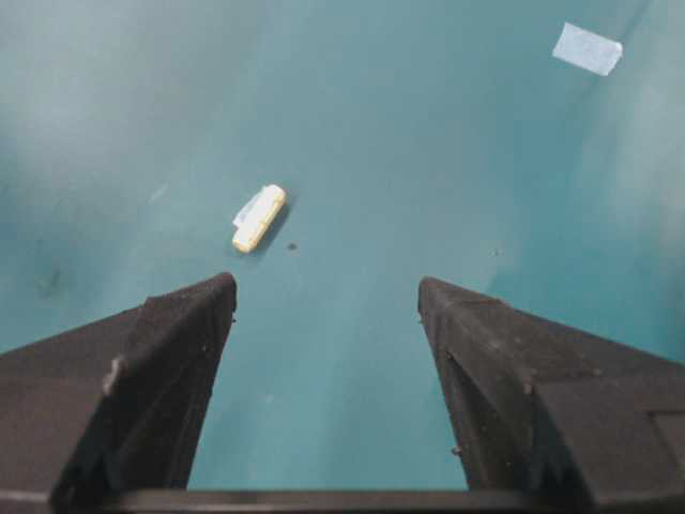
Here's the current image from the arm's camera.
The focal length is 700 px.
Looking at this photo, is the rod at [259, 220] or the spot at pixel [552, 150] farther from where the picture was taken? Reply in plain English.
The spot at pixel [552, 150] is more distant.
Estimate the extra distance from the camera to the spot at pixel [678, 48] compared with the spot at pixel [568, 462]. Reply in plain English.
The spot at pixel [678, 48] is farther by 23.0 centimetres.
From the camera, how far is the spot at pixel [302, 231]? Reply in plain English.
24.8 centimetres, roughly.
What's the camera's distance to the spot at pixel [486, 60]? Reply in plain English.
It's roughly 28.6 centimetres from the lens.
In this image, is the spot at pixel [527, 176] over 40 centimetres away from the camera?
nope
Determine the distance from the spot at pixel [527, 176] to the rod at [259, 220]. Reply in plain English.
Best guess: 10.8 centimetres.
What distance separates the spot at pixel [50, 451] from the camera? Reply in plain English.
7.9 centimetres from the camera.
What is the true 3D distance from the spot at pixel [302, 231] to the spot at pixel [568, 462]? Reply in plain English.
Approximately 17.8 centimetres.
